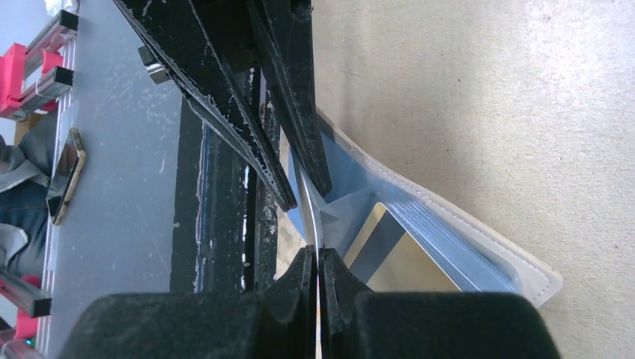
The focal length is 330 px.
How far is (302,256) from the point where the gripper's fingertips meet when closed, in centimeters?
2.3

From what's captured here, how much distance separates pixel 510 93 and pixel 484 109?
14 millimetres

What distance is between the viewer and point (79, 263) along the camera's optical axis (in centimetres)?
50.5

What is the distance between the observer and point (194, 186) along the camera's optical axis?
32.6 centimetres

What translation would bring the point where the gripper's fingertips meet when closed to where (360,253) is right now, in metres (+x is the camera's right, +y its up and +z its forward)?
(0.021, 0.001, 0.015)

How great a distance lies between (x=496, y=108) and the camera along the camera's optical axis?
0.560 ft

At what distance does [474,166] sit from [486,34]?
0.073 meters

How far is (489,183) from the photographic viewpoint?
6.68 inches

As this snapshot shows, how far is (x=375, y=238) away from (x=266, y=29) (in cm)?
10.1

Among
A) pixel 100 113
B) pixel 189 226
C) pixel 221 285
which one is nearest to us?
pixel 221 285

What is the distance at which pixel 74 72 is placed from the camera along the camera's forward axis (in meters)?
0.609

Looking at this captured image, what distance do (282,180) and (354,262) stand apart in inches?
2.24

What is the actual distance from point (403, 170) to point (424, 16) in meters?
0.096

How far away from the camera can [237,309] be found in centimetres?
3.3

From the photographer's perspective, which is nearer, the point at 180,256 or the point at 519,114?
the point at 519,114

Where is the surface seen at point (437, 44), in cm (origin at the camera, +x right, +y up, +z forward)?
(6.8, 8.3, 19.3)

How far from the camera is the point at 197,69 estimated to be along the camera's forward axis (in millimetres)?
110

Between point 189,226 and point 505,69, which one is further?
point 189,226

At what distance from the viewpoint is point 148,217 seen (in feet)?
1.241

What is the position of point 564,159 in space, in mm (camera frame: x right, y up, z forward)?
(113, 11, 151)

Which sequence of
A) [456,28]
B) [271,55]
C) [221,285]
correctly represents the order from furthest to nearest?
[221,285]
[456,28]
[271,55]

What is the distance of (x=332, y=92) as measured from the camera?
23.8 cm

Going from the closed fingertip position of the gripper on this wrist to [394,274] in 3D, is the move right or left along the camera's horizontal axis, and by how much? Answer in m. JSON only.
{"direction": "right", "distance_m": 0.036}

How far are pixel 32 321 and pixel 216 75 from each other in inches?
28.63

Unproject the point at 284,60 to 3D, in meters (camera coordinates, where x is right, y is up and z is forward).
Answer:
(-0.014, 0.045, 0.118)

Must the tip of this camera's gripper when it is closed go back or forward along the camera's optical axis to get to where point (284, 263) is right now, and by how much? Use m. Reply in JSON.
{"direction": "forward", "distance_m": 0.108}
